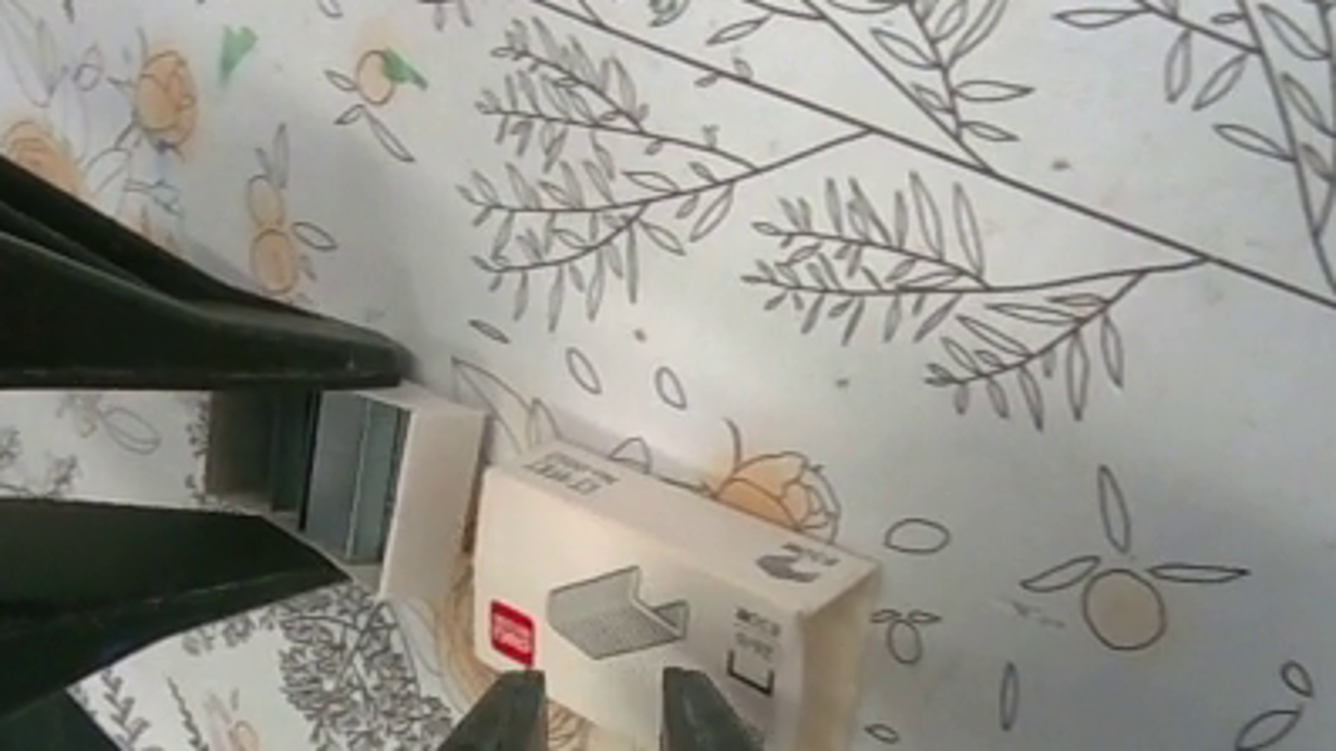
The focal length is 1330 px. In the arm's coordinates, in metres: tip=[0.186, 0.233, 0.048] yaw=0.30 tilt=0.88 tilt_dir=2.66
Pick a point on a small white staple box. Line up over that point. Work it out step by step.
Small white staple box: at (617, 580)
Going straight down, the gripper lands at: (710, 647)
Gap right in the picture ~ -0.015 m
Gap up in the picture ~ 0.006 m
Picture right, in the arm's axes = (cos(yaw), sin(yaw)) = (cos(0.30), sin(0.30)) = (0.955, 0.296)
Picture up, in the arm's axes = (-sin(yaw), cos(yaw)) = (-0.296, 0.955)
Move = gap right * picture right + gap up * picture up = -0.015 * (0.955, 0.296) + 0.006 * (-0.296, 0.955) = (-0.016, 0.001) m
Target = tip + move = (0.186, 0.233) + (-0.016, 0.001) = (0.170, 0.234) m
Length of the move = sqrt((-0.016)**2 + 0.001**2) = 0.016 m
Already lined up (within 0.02 m)? 0.016 < 0.02, so yes
